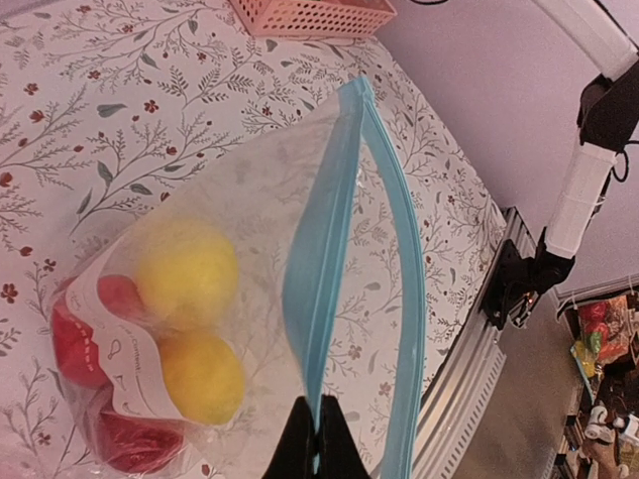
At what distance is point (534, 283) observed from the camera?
19.66 inches

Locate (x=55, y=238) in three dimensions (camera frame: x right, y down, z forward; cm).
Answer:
(-22.9, 0.0, 23.8)

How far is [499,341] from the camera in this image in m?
0.522

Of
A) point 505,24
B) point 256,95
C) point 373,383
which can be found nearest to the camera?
point 373,383

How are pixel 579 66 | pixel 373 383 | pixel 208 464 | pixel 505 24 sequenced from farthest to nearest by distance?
pixel 505 24
pixel 579 66
pixel 373 383
pixel 208 464

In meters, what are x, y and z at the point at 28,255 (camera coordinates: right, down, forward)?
(-0.248, 0.015, 0.221)

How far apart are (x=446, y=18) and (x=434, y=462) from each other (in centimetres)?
76.6

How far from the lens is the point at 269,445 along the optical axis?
0.940ft

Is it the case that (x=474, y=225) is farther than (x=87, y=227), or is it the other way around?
(x=474, y=225)

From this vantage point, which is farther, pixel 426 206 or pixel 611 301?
pixel 611 301

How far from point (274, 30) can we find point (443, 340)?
1.666ft

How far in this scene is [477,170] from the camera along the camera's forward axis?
710 millimetres

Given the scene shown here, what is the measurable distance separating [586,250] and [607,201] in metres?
0.137

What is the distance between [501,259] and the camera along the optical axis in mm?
584

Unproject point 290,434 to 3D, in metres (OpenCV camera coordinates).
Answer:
(-0.007, 0.046, 0.072)

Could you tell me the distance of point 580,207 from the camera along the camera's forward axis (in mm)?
385

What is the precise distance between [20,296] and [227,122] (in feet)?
0.923

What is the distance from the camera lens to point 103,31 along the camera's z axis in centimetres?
30.8

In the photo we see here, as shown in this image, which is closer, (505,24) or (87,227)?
(87,227)

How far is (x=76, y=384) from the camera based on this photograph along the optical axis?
19.9 centimetres

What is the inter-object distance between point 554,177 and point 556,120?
0.127 metres

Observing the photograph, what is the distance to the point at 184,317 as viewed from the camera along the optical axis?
0.220 m

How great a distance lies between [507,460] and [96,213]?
27.58 inches
